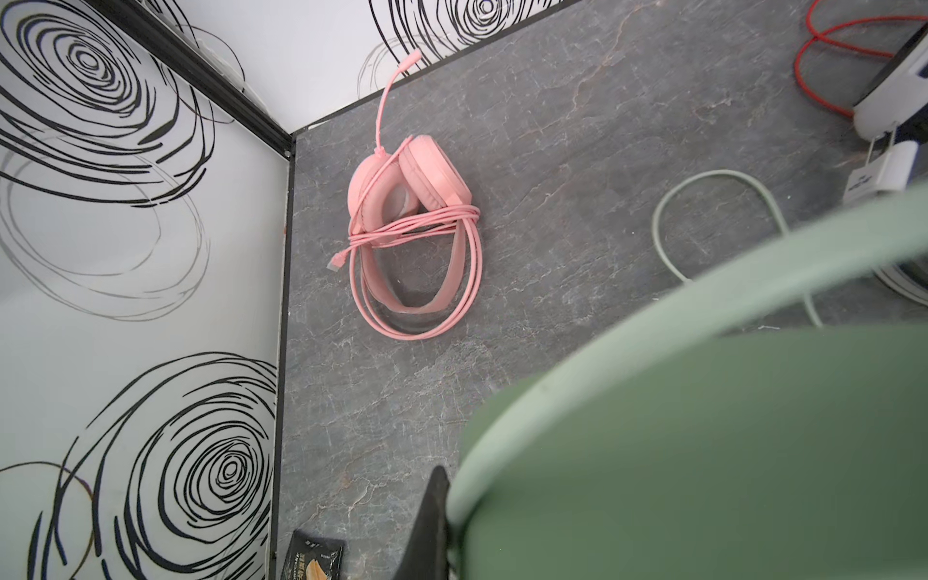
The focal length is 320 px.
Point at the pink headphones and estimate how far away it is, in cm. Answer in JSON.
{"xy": [411, 178], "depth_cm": 35.8}
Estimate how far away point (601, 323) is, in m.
0.34
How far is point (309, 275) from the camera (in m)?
0.51
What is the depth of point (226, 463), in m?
0.44
